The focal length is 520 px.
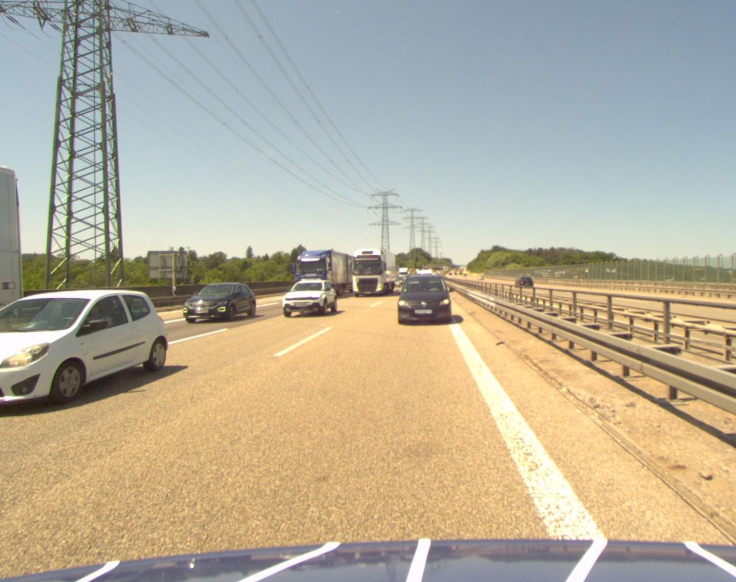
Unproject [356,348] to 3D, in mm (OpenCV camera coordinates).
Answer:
(-190, 1355, 12533)

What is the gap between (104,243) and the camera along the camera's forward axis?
231 ft

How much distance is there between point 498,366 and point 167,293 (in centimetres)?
2933

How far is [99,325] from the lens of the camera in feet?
28.6

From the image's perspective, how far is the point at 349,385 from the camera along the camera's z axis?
26.9 ft

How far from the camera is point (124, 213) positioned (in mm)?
70411

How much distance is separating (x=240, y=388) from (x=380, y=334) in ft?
23.2

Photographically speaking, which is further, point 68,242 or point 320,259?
point 68,242

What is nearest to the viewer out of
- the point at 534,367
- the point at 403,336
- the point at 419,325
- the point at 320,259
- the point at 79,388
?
the point at 79,388

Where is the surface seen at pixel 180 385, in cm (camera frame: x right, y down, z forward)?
(-302, 155, 903)

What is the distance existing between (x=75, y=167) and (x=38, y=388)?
234 ft

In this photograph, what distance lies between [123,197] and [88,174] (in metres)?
6.38

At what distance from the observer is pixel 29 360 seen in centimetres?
701

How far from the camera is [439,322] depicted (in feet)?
58.8

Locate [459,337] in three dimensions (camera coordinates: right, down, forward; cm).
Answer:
(251, 123, 1362)

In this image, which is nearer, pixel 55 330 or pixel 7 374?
pixel 7 374

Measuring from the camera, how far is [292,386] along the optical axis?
327 inches

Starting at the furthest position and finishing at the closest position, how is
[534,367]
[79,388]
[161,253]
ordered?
[161,253] > [534,367] > [79,388]

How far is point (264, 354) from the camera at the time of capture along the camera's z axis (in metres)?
12.2

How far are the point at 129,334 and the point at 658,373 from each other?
25.3ft

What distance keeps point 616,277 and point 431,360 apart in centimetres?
6179

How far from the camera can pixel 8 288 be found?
9.70 meters

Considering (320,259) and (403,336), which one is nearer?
(403,336)
